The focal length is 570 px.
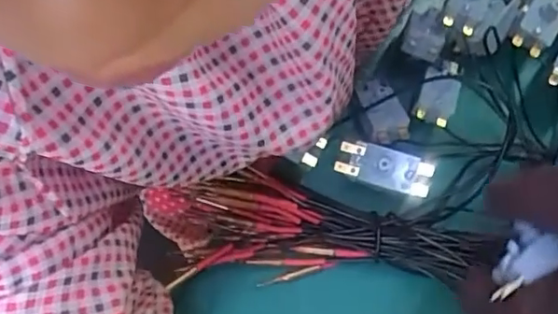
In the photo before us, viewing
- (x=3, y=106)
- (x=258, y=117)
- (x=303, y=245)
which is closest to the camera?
(x=3, y=106)

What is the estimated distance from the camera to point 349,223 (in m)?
0.396

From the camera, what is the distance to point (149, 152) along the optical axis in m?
0.296

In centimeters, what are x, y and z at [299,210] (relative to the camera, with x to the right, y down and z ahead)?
(1.4, 3.6, 38.0)

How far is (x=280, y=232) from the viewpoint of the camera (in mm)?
395

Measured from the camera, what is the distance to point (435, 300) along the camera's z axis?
15.95 inches

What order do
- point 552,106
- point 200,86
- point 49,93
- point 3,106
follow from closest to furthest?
point 3,106
point 49,93
point 200,86
point 552,106

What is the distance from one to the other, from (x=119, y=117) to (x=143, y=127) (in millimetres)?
17

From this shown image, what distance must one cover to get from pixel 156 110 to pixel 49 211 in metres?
0.072

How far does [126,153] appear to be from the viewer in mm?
277

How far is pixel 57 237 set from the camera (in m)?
0.274

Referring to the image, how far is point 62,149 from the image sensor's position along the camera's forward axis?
240mm

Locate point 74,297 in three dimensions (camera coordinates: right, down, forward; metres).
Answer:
(-0.100, 0.069, 0.277)

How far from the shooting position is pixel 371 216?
1.301 feet

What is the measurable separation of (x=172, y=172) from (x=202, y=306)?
130mm

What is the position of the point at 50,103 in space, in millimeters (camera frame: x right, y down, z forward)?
(-97, -23, 241)

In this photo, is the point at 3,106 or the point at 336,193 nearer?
the point at 3,106

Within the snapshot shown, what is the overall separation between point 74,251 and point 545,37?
0.353 metres

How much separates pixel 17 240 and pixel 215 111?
0.108 metres

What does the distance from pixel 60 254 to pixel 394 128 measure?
0.787 ft

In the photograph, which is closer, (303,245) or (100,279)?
(100,279)

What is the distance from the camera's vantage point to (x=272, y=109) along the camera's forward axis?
1.014 feet
